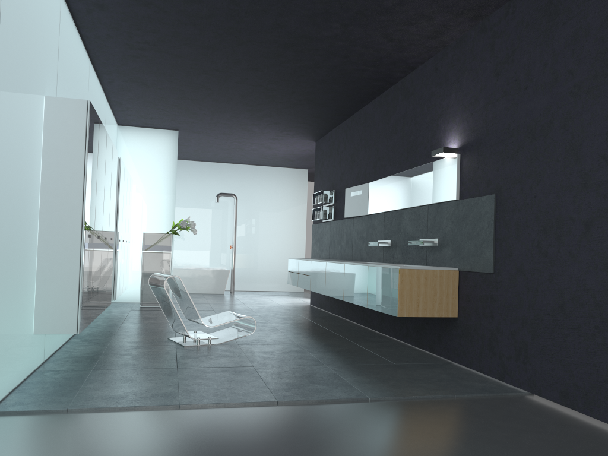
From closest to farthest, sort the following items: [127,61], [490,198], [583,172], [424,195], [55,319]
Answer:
[583,172]
[55,319]
[490,198]
[424,195]
[127,61]

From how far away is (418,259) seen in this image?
691 cm

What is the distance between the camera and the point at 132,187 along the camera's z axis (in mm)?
10619

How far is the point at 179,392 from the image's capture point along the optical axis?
4.38 meters

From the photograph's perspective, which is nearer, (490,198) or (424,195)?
(490,198)

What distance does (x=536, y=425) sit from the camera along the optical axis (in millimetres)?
3890

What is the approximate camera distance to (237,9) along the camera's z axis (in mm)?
5672

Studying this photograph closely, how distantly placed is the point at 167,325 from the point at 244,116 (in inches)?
170

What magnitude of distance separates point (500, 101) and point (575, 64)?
101 cm

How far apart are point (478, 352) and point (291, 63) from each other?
4451 mm

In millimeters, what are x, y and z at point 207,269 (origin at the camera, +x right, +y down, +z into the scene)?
(-2773, 856, 15130)

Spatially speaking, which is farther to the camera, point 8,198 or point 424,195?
point 424,195

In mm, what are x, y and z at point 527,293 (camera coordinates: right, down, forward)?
(2051, 491, 4830)

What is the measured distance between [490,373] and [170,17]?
5170 millimetres

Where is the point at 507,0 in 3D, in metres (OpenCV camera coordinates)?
(2.04, -2.39, 5.27)

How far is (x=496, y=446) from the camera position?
3427mm

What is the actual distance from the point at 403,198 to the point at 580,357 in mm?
3656

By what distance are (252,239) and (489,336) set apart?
11.0m

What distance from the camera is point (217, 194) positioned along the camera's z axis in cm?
1551

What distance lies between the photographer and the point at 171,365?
537 centimetres

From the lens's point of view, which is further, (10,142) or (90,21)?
(90,21)

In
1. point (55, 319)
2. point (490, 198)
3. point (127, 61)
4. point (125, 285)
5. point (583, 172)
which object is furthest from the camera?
point (125, 285)

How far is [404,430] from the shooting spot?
12.1 feet
